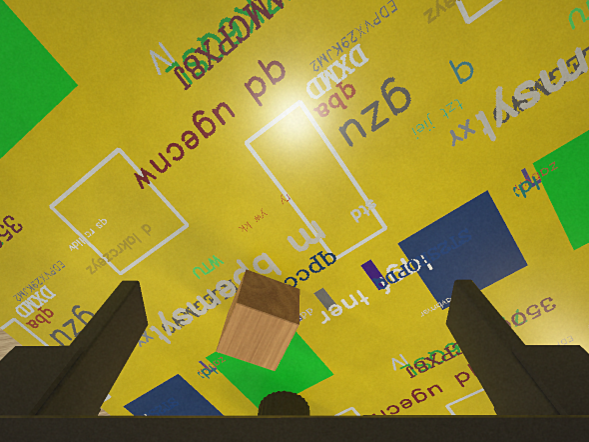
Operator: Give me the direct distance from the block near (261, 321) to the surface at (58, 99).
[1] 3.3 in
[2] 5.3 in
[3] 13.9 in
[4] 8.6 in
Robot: 2
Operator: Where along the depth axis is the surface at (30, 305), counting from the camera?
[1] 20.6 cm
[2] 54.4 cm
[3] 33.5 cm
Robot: 1
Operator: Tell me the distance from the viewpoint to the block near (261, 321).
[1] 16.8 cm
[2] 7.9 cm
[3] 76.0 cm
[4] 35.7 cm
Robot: 1
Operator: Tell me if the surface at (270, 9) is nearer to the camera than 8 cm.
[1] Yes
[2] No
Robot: 2
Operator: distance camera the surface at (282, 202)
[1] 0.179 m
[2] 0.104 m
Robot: 1
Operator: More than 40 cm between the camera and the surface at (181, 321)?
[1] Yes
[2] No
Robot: 2
